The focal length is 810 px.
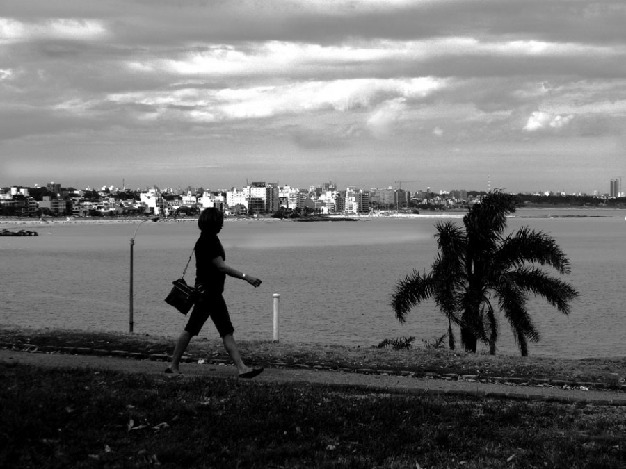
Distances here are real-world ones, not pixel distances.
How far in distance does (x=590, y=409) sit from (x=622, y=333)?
2702cm

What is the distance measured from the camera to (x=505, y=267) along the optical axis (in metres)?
18.9

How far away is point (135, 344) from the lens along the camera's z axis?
1312 centimetres

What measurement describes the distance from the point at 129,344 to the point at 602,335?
24.5 m

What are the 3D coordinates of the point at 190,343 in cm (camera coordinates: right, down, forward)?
(-207, 186, 1378)

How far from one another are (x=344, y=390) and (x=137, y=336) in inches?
300

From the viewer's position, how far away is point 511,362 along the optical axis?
39.7 feet

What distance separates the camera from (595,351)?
28.0 metres

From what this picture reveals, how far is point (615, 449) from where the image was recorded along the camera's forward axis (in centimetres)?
654

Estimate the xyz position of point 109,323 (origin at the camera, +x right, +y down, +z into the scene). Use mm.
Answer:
(-8829, 3863, 35188)

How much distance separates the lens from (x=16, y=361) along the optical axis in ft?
35.3

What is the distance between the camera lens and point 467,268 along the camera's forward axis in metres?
19.2

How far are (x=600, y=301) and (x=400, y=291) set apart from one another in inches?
1161

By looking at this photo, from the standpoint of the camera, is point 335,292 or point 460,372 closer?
point 460,372

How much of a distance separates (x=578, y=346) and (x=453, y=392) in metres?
22.6

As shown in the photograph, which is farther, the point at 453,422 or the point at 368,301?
the point at 368,301

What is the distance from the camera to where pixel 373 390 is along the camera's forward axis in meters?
8.80

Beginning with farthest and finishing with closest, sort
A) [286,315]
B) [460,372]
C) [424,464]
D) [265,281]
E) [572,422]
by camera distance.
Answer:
[265,281], [286,315], [460,372], [572,422], [424,464]

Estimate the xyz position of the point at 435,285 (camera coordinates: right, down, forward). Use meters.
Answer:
(2.84, 1.17, 18.75)

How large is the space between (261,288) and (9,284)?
17344 millimetres

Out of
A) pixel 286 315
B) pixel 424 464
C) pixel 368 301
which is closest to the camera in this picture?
pixel 424 464

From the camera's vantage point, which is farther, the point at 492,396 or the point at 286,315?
the point at 286,315

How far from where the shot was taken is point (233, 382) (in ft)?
29.4
